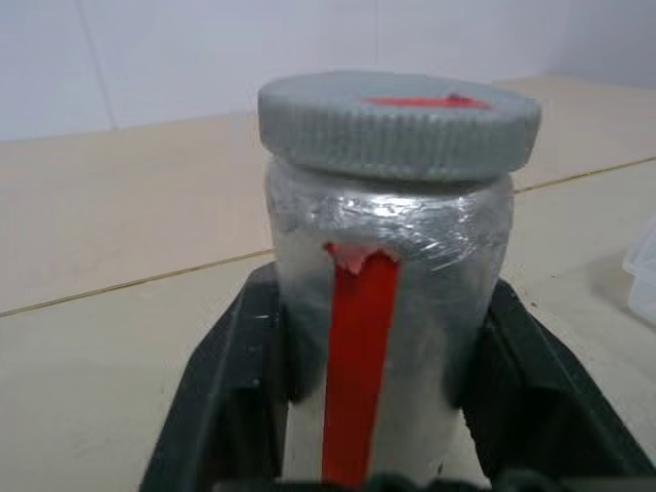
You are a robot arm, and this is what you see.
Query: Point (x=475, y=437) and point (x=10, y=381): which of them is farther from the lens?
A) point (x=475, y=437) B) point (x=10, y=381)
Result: B)
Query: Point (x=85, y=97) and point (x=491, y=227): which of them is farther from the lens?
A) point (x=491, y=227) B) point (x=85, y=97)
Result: B)
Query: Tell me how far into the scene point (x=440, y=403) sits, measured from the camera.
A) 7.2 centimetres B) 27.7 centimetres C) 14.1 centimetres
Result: A)
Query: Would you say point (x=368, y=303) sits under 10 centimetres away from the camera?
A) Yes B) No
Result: A)
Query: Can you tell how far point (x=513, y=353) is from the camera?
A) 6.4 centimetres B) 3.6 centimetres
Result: A)
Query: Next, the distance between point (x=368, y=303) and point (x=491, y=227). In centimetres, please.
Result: 2.2 centimetres.
